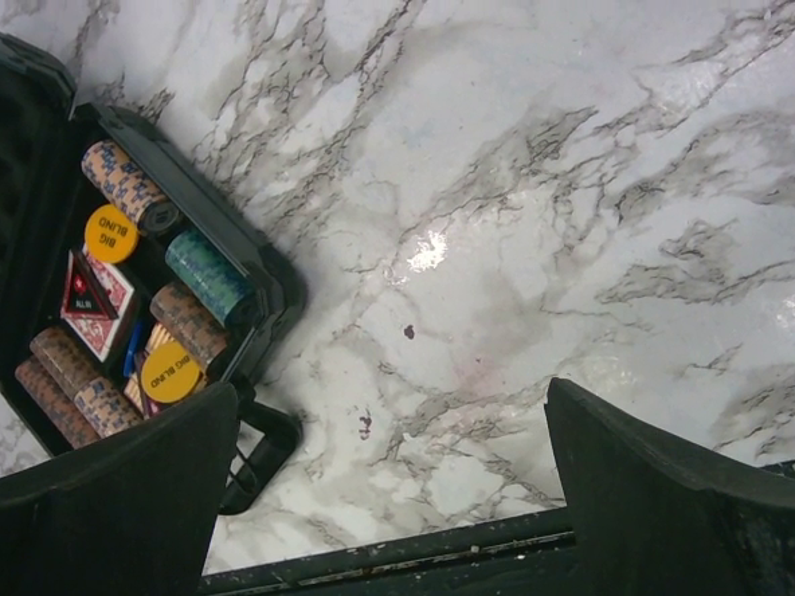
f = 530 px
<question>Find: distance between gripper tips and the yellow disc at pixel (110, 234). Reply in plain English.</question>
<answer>The yellow disc at pixel (110, 234) is 379 millimeters away.</answer>
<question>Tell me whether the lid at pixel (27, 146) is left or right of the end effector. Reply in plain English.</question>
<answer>Left.</answer>
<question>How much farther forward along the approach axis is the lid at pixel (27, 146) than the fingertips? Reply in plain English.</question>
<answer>Roughly 280 millimeters ahead of the tips.</answer>
